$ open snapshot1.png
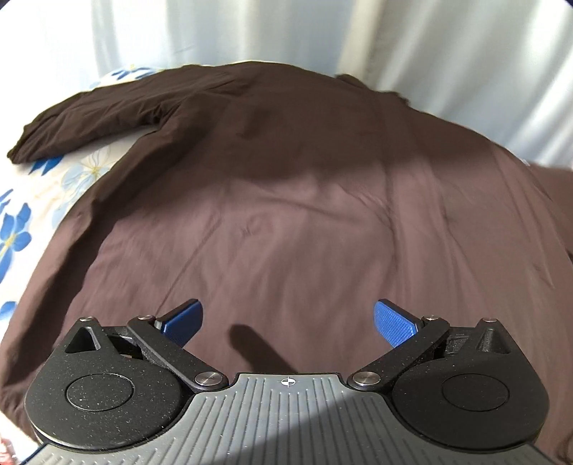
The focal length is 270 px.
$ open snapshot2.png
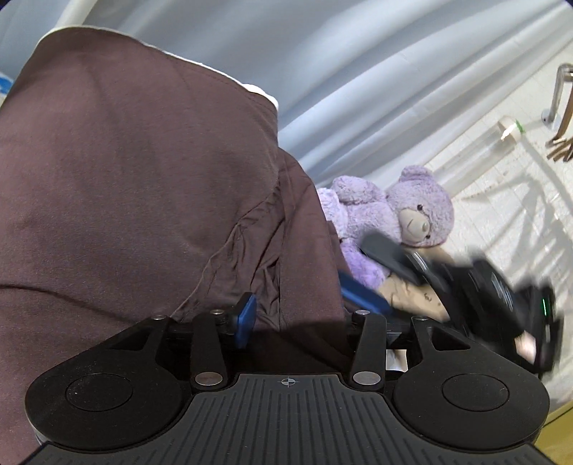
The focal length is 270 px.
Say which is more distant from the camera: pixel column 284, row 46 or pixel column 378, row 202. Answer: pixel column 378, row 202
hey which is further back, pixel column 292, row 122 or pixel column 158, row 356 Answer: pixel column 292, row 122
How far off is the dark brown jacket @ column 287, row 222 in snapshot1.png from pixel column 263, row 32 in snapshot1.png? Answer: approx. 0.465m
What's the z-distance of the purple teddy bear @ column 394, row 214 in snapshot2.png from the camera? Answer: approx. 0.588m
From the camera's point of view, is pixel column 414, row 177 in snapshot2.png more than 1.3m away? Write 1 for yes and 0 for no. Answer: 0
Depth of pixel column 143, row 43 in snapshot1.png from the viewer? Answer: approx. 0.426m
